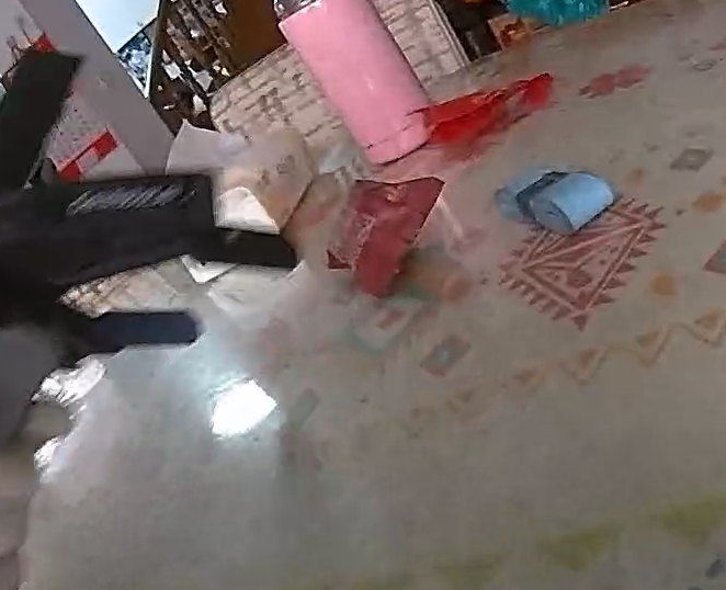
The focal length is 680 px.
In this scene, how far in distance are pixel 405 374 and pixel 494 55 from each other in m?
0.508

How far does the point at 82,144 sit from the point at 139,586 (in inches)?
120.06

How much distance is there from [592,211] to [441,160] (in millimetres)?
209

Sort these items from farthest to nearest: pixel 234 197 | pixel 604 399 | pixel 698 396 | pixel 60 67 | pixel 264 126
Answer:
pixel 264 126 > pixel 234 197 > pixel 60 67 > pixel 604 399 > pixel 698 396

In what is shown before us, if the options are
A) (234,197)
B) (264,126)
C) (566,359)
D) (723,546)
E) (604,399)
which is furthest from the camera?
(264,126)

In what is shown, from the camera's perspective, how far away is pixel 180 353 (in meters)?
0.473

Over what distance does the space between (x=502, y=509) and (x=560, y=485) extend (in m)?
0.018

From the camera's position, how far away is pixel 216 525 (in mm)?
266

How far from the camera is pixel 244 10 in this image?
415.9cm

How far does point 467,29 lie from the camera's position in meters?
2.654

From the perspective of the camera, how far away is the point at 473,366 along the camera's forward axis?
0.805 ft

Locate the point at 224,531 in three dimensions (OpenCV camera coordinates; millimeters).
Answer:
(-59, 93, 260)

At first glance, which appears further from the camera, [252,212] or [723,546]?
[252,212]

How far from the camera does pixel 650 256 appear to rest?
0.236m

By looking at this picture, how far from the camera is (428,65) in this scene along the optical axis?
3.159 ft

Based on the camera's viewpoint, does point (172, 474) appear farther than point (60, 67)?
Yes

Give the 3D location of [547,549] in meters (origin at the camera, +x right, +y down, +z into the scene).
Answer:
(0.047, 0.065, 0.159)

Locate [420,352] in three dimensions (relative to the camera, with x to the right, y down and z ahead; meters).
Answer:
(0.024, 0.024, 0.276)

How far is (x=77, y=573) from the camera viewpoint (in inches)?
12.64

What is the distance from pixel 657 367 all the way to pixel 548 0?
97.08 inches

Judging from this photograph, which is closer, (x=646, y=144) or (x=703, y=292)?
(x=703, y=292)

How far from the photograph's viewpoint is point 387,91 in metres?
0.500

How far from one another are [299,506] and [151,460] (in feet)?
0.518
